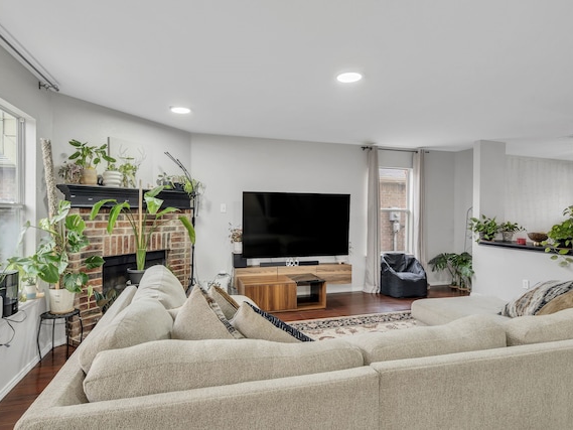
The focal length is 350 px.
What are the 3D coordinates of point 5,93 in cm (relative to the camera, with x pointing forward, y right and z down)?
(248, -201, -87)

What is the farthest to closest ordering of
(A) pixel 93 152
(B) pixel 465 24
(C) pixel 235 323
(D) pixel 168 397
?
(A) pixel 93 152
(B) pixel 465 24
(C) pixel 235 323
(D) pixel 168 397

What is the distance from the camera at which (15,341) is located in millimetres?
2546

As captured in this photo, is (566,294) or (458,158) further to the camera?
(458,158)

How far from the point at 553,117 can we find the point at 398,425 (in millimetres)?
4156

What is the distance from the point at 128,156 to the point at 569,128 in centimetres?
532

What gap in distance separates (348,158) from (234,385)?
192 inches

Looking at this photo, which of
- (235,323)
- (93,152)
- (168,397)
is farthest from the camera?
(93,152)

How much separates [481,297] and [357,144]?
302cm

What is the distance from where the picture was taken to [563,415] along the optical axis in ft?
4.41

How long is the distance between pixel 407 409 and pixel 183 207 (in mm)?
3596

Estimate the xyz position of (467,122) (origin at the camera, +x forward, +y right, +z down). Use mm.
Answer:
(4115, 2135, -1092)

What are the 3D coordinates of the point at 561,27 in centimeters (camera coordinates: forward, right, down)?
(202, 159, -108)

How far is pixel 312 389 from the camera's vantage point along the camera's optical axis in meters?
1.05

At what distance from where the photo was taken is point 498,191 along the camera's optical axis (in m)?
5.19

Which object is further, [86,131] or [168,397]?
[86,131]

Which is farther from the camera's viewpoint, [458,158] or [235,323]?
[458,158]

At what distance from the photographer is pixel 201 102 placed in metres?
3.46

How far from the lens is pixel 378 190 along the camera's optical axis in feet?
18.1

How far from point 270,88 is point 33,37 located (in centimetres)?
168

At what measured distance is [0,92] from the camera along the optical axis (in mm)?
2411

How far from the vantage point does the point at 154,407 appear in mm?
924

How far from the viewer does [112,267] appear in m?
3.75
